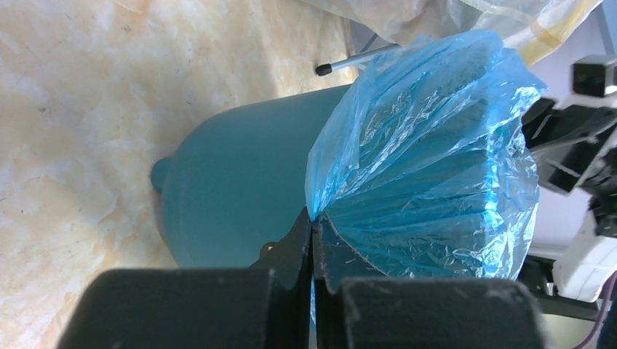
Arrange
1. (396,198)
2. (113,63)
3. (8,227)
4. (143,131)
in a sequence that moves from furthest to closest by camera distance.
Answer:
(143,131), (113,63), (8,227), (396,198)

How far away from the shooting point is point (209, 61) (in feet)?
1.166

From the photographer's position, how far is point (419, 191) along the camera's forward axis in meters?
0.145

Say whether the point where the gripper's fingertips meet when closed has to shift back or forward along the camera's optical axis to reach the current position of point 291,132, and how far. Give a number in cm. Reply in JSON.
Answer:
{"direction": "forward", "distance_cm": 7.1}

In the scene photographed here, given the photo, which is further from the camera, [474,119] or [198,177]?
[198,177]

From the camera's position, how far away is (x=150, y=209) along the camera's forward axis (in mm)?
294

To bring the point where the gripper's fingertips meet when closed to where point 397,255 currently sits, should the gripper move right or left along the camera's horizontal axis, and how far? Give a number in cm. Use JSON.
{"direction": "right", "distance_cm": 3.9}

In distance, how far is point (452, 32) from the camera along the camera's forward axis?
419 millimetres

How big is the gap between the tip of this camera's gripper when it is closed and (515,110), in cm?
11.1

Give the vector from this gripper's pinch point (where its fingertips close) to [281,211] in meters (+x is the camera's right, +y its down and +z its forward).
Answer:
(-0.020, 0.004, 0.051)

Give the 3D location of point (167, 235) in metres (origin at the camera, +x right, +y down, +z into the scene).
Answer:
(-0.129, 0.054, 0.277)

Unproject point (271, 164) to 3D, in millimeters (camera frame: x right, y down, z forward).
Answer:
(-29, -7, 215)

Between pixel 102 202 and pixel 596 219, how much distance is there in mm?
629

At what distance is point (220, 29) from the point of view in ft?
1.209

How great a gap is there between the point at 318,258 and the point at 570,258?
2.075 ft

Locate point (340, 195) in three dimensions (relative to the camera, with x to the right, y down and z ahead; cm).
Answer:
(1.2, 0.9, 14.0)

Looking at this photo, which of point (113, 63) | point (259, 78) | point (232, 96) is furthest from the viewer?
point (259, 78)

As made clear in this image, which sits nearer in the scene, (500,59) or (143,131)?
(500,59)

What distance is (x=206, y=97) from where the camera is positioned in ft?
1.153

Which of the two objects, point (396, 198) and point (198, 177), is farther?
point (198, 177)

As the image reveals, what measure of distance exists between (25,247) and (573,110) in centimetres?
54.7

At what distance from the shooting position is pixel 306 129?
0.709 feet

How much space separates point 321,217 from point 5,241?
0.219 meters

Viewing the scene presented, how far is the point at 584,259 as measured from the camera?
0.500m

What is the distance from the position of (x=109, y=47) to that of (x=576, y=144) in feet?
1.541

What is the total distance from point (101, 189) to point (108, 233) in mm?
37

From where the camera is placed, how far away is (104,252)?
0.845 feet
